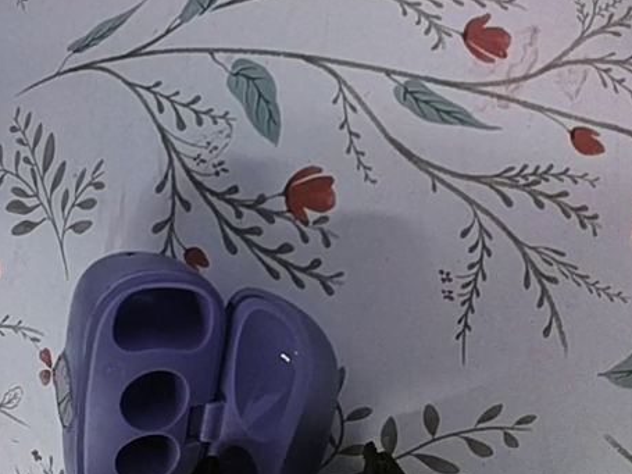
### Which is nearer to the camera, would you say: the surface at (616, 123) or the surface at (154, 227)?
The surface at (616, 123).

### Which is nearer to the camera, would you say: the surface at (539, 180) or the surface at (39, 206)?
The surface at (539, 180).

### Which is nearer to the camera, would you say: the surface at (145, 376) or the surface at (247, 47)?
The surface at (145, 376).

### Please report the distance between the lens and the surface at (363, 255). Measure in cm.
Around 9.9 cm.

